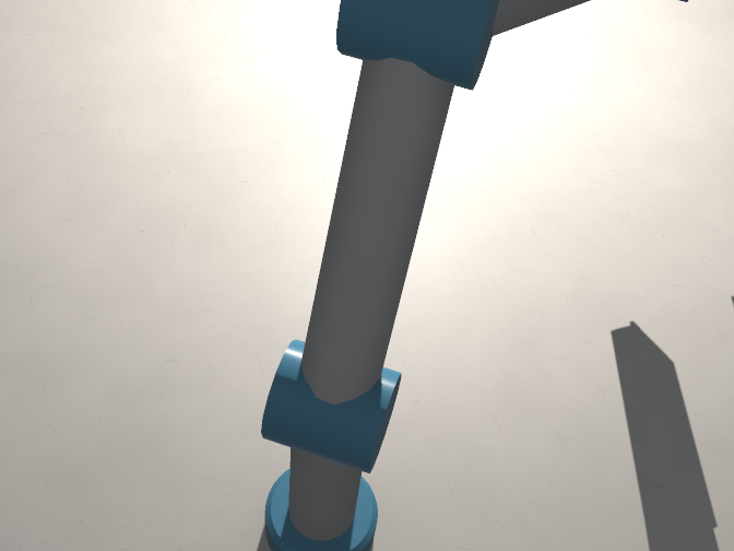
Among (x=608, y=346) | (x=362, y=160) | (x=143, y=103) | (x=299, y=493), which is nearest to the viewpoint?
(x=362, y=160)

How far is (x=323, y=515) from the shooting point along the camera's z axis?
692 millimetres

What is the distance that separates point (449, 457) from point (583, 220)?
271 mm

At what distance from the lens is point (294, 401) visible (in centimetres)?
58.9

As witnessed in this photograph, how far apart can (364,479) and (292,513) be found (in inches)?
2.54

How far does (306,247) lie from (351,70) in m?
0.222

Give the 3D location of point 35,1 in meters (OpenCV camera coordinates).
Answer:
(-0.336, -0.277, 1.066)

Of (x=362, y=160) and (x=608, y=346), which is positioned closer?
(x=362, y=160)

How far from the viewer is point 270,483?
2.580ft

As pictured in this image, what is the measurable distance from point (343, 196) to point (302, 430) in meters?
0.141

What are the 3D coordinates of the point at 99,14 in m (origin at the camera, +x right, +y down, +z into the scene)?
(-0.269, -0.262, 1.062)

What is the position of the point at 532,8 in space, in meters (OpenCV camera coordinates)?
(0.081, -0.132, 0.524)

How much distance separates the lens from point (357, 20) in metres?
0.476

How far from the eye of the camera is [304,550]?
2.372 feet

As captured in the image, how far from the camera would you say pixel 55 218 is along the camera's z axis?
0.912 metres

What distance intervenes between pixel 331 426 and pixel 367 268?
3.96 inches

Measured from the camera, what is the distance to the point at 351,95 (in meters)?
1.023

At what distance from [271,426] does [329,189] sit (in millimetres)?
392

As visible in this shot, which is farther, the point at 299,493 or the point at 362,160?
the point at 299,493

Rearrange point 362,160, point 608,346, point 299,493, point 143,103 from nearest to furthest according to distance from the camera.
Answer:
1. point 362,160
2. point 299,493
3. point 608,346
4. point 143,103

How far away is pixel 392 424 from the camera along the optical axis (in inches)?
32.37

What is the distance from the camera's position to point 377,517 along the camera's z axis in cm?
74.5
